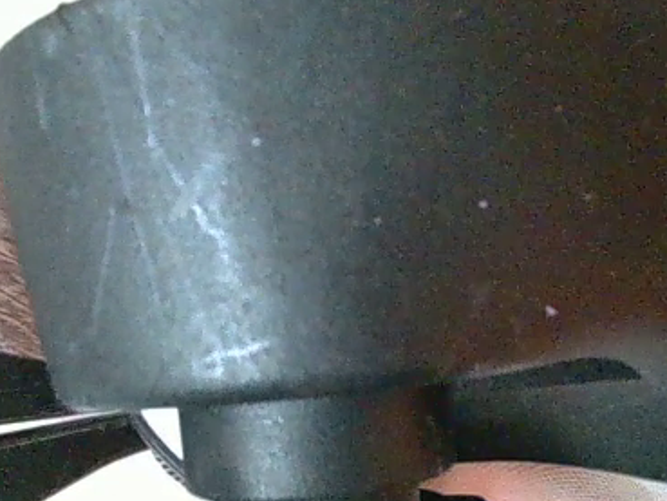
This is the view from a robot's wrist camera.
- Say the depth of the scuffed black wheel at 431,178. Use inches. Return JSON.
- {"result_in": 2.3}
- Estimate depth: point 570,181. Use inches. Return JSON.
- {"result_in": 2.5}
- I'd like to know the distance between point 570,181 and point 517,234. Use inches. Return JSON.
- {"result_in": 0.3}
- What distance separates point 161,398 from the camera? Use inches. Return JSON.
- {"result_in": 2.4}
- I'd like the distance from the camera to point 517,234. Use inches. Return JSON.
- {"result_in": 2.4}
